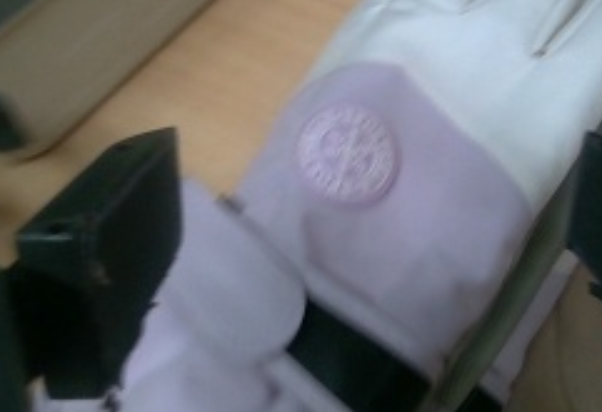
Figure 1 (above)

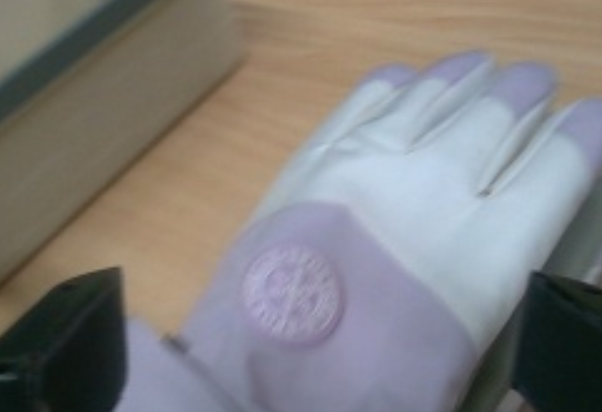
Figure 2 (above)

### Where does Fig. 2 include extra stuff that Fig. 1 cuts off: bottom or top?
top

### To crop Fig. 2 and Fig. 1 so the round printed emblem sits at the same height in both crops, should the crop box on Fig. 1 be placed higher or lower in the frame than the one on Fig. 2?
higher

